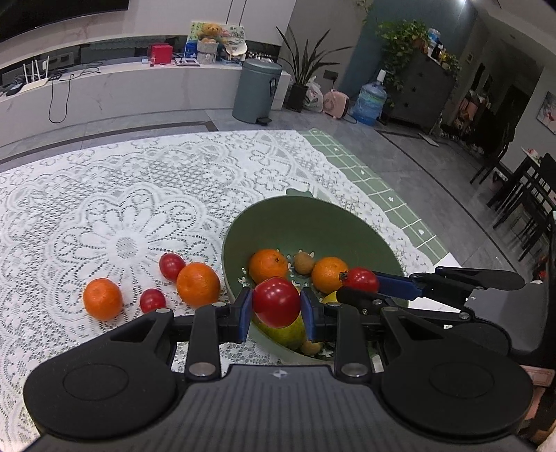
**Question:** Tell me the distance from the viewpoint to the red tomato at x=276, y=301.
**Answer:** 143 millimeters.

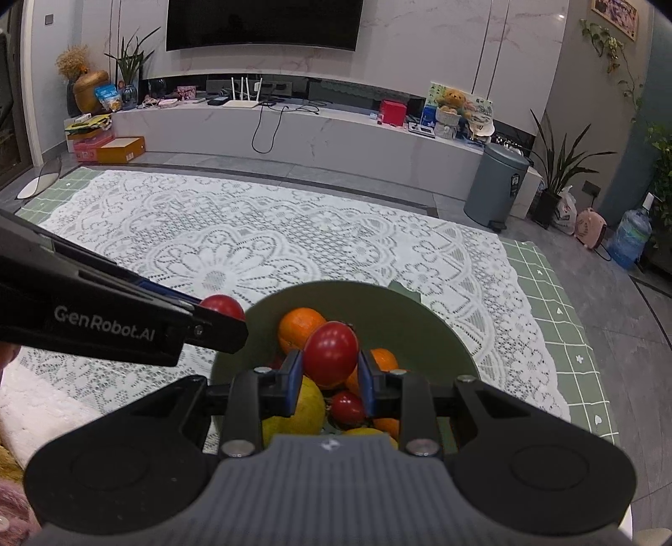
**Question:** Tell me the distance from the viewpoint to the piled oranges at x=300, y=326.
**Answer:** 249 millimeters.

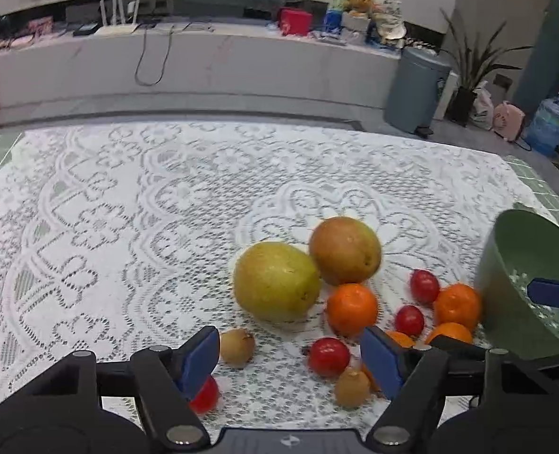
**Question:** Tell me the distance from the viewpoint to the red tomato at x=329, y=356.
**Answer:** 243 millimeters.

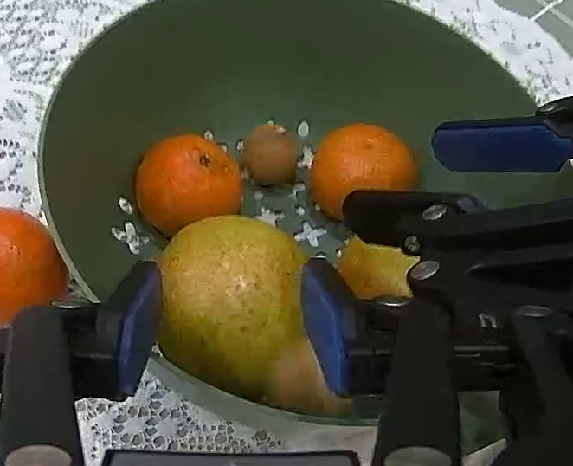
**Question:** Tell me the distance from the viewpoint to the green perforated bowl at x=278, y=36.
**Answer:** 288 millimeters.

